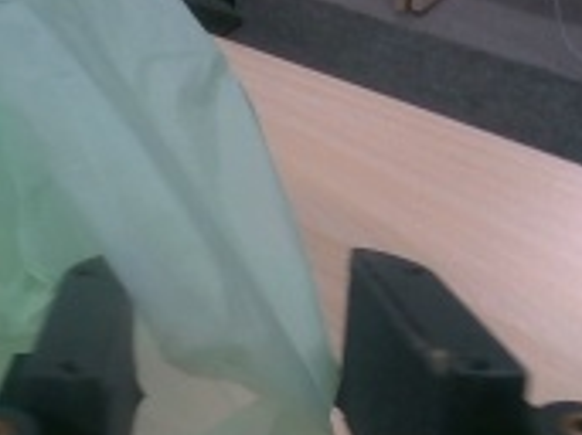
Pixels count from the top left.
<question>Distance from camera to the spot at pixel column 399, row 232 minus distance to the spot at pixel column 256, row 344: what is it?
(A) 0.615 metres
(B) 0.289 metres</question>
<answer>B</answer>
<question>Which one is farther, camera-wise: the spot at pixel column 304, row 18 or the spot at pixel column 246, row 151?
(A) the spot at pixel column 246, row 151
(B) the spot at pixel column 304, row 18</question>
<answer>B</answer>
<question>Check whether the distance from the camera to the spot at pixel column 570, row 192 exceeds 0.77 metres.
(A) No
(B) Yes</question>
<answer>A</answer>
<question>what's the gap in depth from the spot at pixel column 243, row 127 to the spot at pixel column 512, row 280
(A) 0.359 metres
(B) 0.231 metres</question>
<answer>B</answer>
